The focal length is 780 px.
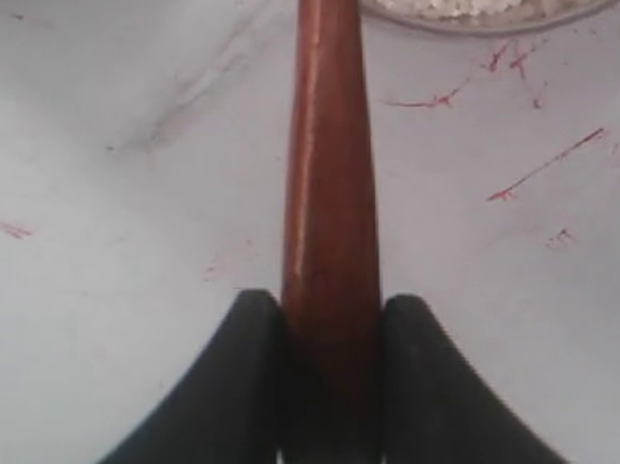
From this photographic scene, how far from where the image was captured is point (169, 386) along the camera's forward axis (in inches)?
9.70

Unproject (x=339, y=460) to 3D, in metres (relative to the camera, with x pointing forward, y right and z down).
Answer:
(0.105, 0.004, 0.030)

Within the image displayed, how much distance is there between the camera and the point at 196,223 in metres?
0.24

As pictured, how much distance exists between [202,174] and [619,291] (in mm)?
146

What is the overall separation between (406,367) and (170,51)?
0.526 ft

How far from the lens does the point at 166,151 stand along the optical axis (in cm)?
23.9

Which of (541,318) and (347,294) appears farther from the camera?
(541,318)

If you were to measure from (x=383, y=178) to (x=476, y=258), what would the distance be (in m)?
0.04

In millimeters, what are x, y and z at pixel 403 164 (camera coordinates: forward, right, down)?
(251, 30, -22)

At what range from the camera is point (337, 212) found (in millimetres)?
107

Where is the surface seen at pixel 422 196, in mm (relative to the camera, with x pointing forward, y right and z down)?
(254, 36, -12)

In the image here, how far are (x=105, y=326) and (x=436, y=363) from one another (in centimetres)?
15.9

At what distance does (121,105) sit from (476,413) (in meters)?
0.17

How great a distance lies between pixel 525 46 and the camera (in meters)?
0.25

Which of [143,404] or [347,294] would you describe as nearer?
[347,294]

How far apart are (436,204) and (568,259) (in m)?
0.05

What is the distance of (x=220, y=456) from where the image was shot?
0.277 ft

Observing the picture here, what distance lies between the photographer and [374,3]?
7.17 inches

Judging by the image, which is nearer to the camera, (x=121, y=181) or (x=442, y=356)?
(x=442, y=356)

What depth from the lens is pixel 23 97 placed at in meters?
0.23

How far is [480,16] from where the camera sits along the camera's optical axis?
20.1 cm
